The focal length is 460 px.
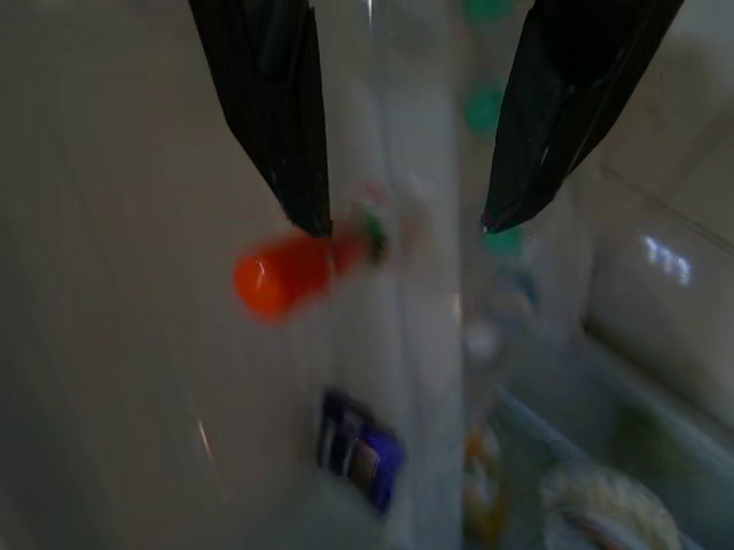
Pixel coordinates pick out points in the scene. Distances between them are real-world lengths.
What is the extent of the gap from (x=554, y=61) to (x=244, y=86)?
0.049m

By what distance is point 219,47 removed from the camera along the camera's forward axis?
67 millimetres

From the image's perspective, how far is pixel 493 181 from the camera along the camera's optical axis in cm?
11.0

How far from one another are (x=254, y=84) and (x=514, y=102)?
0.048m

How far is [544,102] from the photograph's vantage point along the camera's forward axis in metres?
0.075

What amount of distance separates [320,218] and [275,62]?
0.118 ft

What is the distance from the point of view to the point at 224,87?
71 mm

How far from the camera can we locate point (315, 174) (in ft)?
0.292

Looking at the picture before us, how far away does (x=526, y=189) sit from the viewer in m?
0.090

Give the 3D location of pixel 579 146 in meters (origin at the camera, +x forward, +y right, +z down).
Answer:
(0.079, 0.037, -0.024)

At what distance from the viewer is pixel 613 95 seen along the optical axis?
7.2 cm

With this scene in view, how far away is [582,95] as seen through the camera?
0.070 metres

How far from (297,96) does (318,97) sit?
0.039ft

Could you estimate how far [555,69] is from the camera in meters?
0.071

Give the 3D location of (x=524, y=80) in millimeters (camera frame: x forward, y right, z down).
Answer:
(80, 28, -36)

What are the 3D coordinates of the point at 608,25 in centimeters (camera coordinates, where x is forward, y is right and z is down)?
(6.5, 3.5, -3.7)
